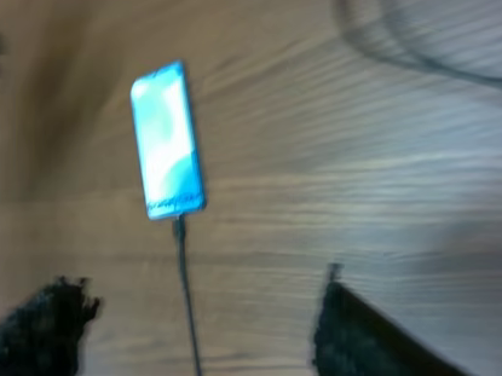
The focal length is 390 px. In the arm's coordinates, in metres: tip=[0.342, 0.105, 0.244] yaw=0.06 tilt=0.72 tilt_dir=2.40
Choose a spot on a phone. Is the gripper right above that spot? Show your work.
Phone: at (173, 184)
Spot straight below the gripper: (375, 219)
Error right in the image: about -0.198 m
Error up in the image: about 0.028 m
Image right, in the arm's axes = (cos(yaw), sin(yaw)) = (cos(0.06), sin(0.06)) = (0.998, 0.060)
Image up, in the arm's axes = (-sin(yaw), cos(yaw)) = (-0.060, 0.998)
Move = error right * image right + error up * image up = -0.198 * (0.998, 0.060) + 0.028 * (-0.060, 0.998) = (-0.199, 0.016) m
New position = tip + move = (0.342, 0.105) + (-0.199, 0.016) = (0.143, 0.121) m
Length of the move = sqrt((-0.199)^2 + 0.016^2) = 0.200 m
Lined up (within 0.02 m)? 0.200 >= 0.02, so no
